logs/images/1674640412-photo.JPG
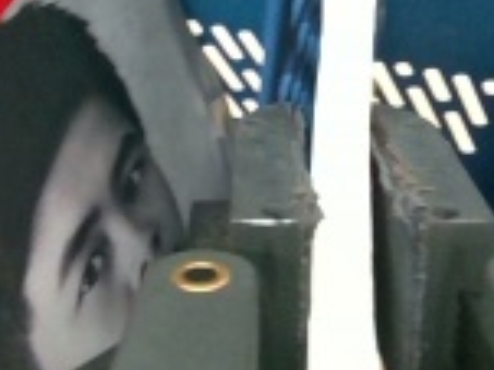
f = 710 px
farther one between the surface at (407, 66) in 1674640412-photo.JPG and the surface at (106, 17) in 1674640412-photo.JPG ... the surface at (407, 66) in 1674640412-photo.JPG
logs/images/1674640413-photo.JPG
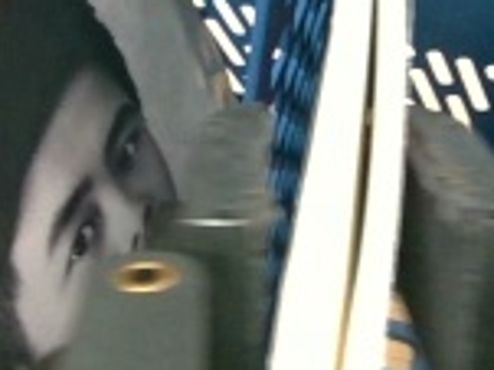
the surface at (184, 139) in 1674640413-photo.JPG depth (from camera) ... 265 millimetres
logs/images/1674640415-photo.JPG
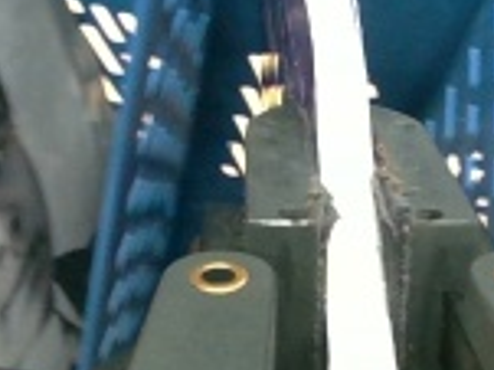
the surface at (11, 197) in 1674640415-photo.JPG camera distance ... 231 millimetres
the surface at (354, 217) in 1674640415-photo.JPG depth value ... 82 millimetres
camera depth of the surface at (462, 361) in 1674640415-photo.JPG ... 76 millimetres
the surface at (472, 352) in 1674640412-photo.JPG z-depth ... 74 millimetres
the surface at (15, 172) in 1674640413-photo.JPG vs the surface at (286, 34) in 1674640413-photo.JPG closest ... the surface at (286, 34) in 1674640413-photo.JPG
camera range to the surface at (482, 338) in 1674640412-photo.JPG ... 71 millimetres
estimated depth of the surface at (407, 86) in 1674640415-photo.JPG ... 253 millimetres
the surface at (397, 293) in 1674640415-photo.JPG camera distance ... 81 millimetres
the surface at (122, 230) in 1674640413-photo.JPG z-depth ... 231 millimetres
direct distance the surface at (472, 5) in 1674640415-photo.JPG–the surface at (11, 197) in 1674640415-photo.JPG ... 158 millimetres
